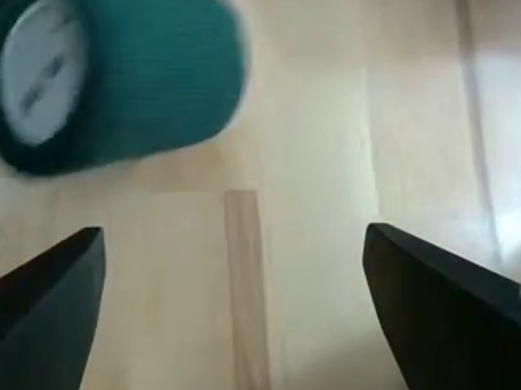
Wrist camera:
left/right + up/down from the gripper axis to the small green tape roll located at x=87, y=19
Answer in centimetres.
Move 3.4 centimetres left and 4.9 centimetres up.
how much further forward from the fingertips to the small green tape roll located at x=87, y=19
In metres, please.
0.013 metres ahead.
